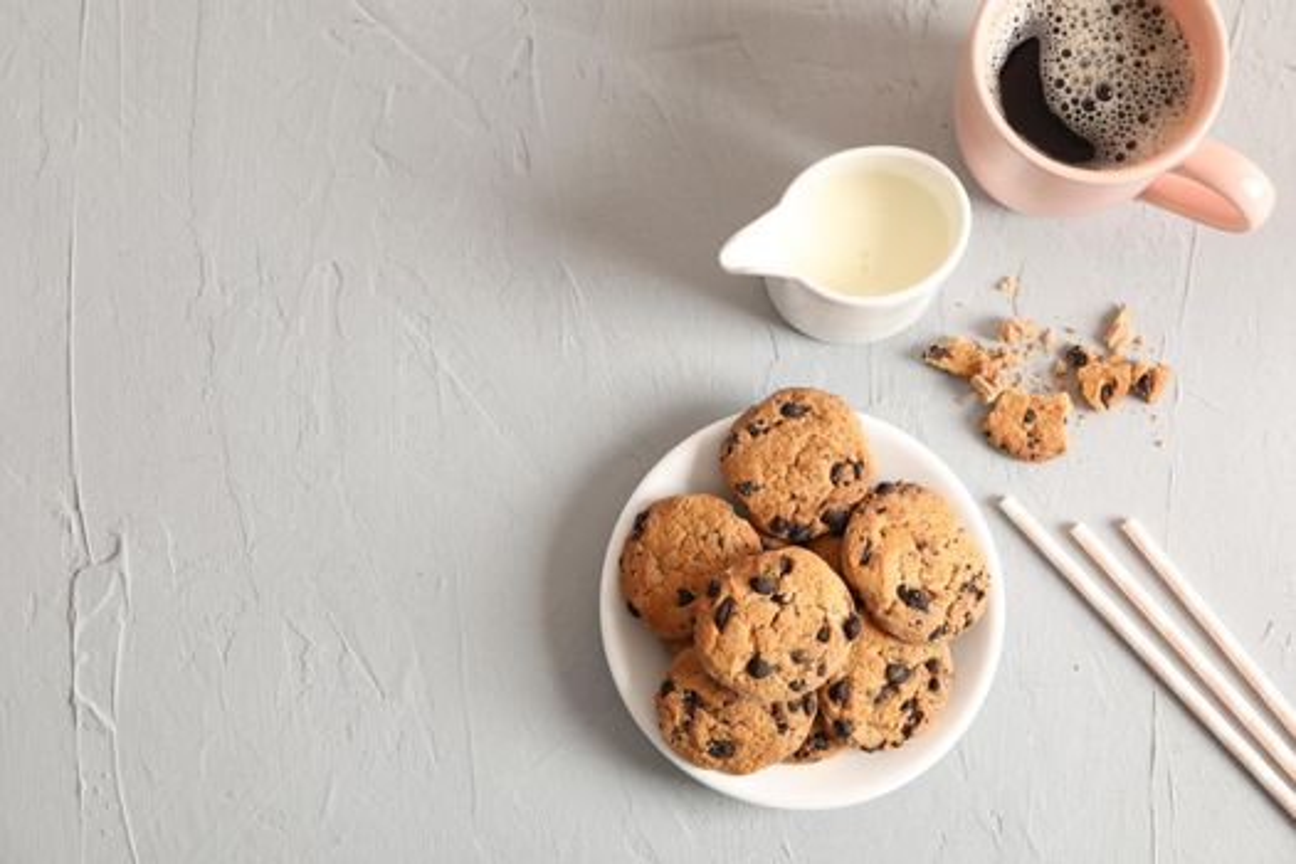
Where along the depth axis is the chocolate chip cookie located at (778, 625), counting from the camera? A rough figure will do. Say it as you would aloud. Seventy-six centimetres
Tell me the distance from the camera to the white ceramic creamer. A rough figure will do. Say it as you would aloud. Eighty-one centimetres
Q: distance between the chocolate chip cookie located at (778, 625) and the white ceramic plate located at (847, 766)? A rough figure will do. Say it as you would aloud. Seven centimetres
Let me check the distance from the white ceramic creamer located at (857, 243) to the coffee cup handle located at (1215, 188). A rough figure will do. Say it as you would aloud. Thirteen centimetres
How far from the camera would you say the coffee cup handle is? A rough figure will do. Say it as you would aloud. Seventy-seven centimetres
